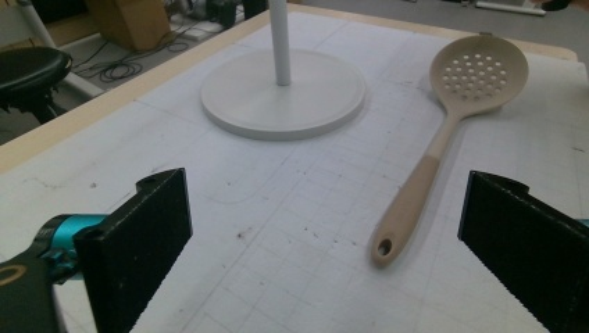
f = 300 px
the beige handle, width Approx. 2.3 centimeters
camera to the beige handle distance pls Approx. 22.3 centimeters
